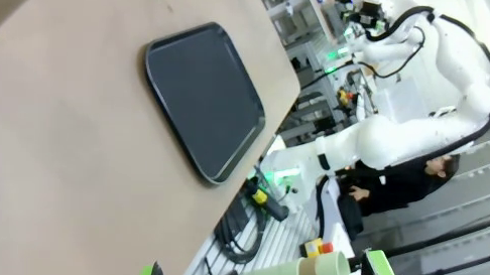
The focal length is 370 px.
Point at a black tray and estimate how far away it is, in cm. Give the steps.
Location: (200, 83)
Edge pixels: (176, 34), (238, 161)
Size in the image = sqrt((238 - 176)**2 + (161 - 34)**2) = 141 px
True size ~ 26.1 cm
Distance from the camera = focal length * true size / size in the image = 370 * 26.1 / 141 = 68.5 cm
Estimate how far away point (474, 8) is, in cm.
416.1
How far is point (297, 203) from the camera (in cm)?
113.8
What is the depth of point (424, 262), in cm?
333.0
